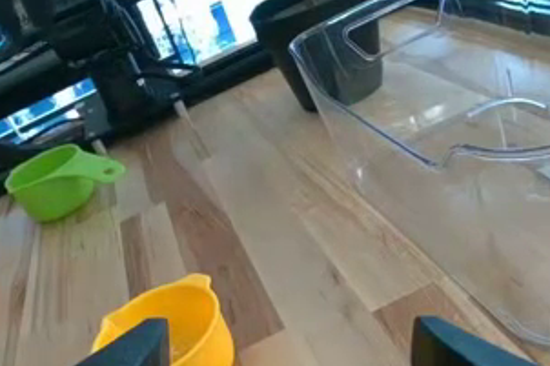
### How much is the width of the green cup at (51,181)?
The green cup at (51,181) measures 85 mm across.

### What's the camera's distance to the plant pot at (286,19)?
The plant pot at (286,19) appears at a camera distance of 498 mm.

